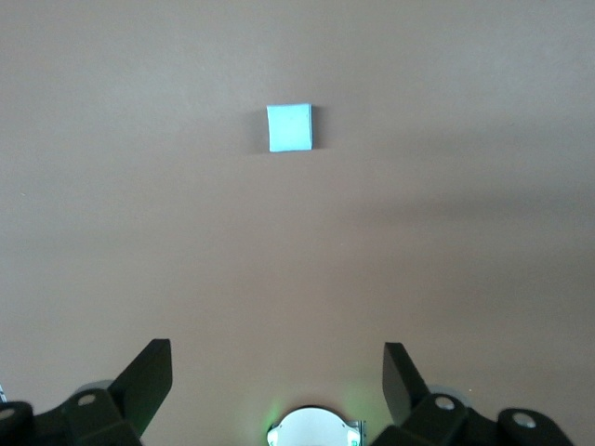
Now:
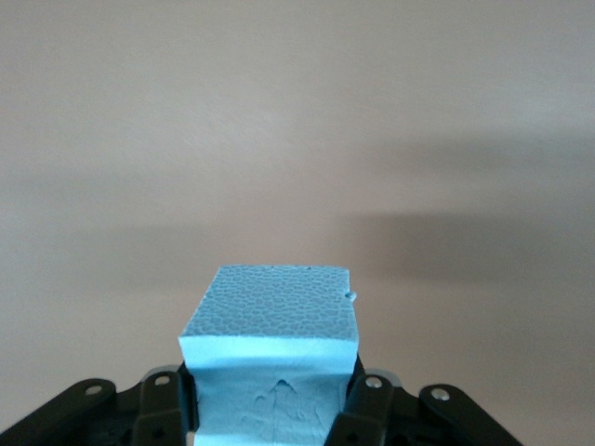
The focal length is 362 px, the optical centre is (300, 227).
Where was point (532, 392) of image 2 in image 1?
[436, 232]
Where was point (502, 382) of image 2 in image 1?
[418, 227]
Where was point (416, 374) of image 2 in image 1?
[362, 226]
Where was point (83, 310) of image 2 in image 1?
[127, 198]
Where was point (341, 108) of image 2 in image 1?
[306, 41]
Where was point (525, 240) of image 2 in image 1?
[427, 127]
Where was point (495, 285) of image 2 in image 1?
[410, 160]
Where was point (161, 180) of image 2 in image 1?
[184, 96]
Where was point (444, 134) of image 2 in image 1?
[373, 57]
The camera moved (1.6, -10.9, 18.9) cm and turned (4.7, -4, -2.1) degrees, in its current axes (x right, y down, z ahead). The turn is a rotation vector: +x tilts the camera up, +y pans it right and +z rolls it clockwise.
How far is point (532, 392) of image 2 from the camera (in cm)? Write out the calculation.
In image 1: (436, 232)
Lens distortion: small
With the camera's turn undone = (436, 232) rotated by (-4.7, 4, 2.1) degrees = (466, 268)
Shift in y = 268 − 392 = -124 px
Pixels from centre = 268 − 227 = 41 px
Depth = (focal length × move down − pixels from centre × move ahead) / shift = (362 × (-10.9) − 41 × 18.9) / (-124) = (-3945.8 − 774.9) / (-124) = -4720.7 / (-124) = 38.1 cm
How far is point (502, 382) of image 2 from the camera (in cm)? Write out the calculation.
In image 1: (418, 227)
Lens distortion: small
With the camera's turn undone = (418, 227) rotated by (-4.7, 4, 2.1) degrees = (447, 262)
Shift in y = 262 − 382 = -120 px
Pixels from centre = 262 − 227 = 35 px
Depth = (focal length × move down − pixels from centre × move ahead) / shift = (362 × (-10.9) − 35 × 18.9) / (-120) = (-3945.8 − 661.5) / (-120) = -4607.3 / (-120) = 38.4 cm
